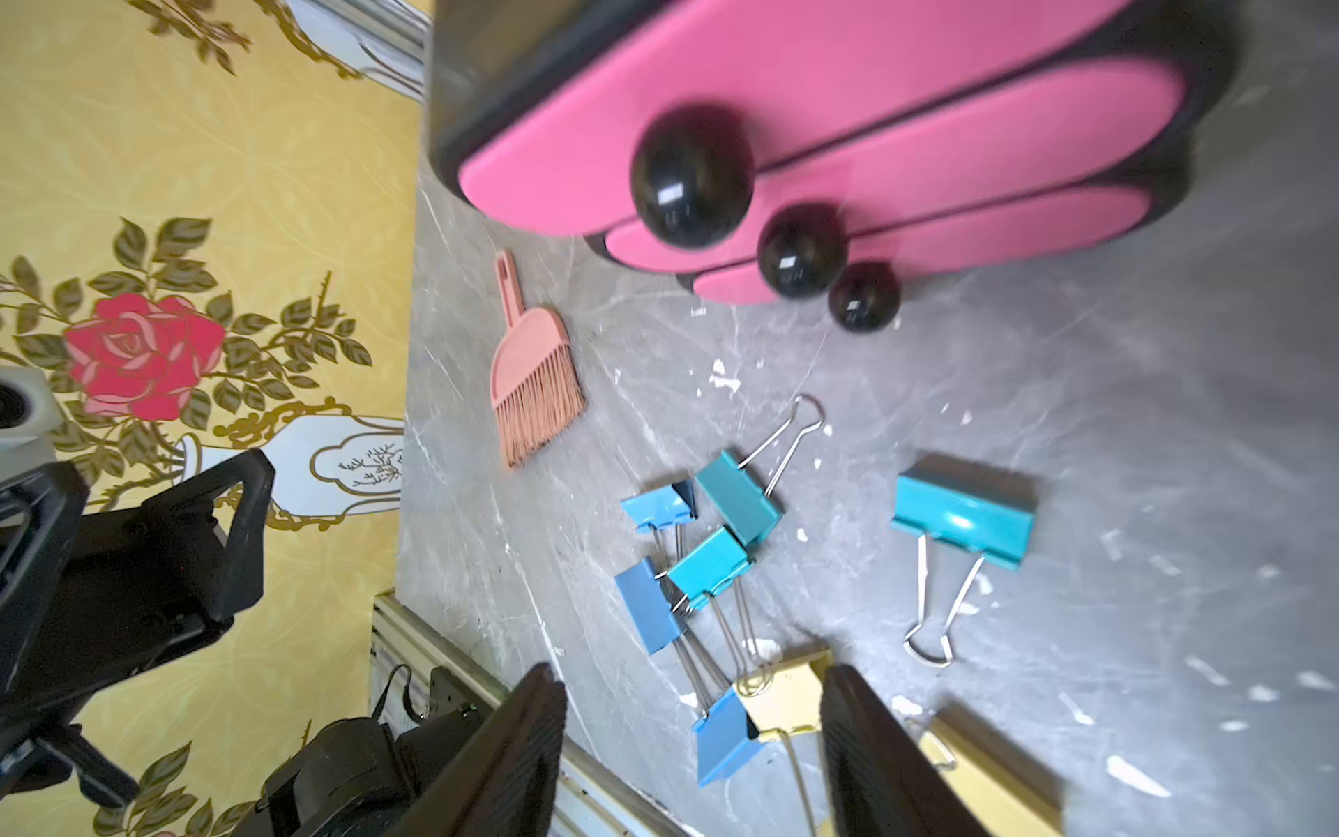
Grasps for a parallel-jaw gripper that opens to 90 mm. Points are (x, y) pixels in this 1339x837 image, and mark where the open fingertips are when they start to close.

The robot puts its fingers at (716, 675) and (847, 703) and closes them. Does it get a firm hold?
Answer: Yes

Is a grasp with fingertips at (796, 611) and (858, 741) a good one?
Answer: No

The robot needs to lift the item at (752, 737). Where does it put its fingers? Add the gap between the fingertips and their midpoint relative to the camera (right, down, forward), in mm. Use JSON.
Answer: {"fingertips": [[723, 648], [824, 778]], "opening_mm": 77, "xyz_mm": [48, 150, 264]}

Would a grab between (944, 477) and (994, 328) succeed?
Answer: No

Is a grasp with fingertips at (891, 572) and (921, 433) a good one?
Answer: Yes

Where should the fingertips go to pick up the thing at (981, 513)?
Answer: [[883, 504], [1052, 555]]

